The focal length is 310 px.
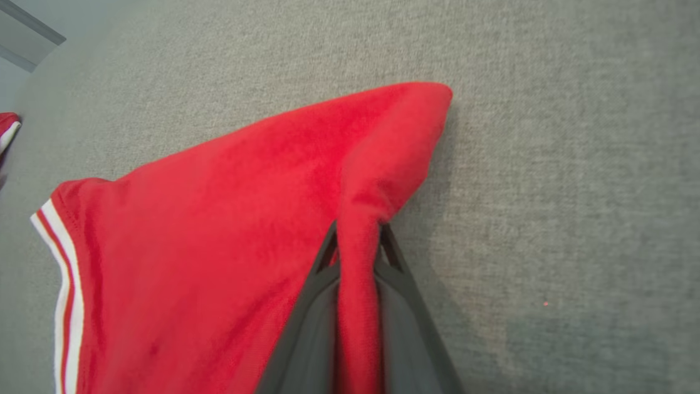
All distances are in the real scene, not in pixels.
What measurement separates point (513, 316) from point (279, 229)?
0.307 feet

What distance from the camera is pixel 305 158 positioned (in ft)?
0.47

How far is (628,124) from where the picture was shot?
101 millimetres

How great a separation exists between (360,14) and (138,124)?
6.84 inches

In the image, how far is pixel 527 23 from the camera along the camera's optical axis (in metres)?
0.12

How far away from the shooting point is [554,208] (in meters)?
0.10

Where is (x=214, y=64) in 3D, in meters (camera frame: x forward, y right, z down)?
(0.203, -0.090, -0.088)

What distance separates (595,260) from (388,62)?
0.11 meters

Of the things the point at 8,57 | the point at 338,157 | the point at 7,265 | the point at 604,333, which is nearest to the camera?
the point at 604,333

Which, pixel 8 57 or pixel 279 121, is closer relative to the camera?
pixel 279 121

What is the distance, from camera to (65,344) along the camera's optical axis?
178mm

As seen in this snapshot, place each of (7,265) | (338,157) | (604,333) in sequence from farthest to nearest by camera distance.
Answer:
(7,265) > (338,157) > (604,333)

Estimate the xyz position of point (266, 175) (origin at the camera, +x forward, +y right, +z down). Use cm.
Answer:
(14.6, -4.0, -1.0)

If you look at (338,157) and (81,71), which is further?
(81,71)

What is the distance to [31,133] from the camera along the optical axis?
12.82 inches

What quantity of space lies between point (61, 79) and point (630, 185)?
50.3 centimetres

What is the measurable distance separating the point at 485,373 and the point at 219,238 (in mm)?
121

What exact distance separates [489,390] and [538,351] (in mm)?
20

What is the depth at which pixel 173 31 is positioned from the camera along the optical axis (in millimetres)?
249

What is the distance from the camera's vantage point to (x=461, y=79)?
0.13 metres

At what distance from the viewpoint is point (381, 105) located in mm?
124

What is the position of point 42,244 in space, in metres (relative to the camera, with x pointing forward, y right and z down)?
(0.233, -0.244, 0.038)

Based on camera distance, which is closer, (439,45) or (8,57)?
(439,45)
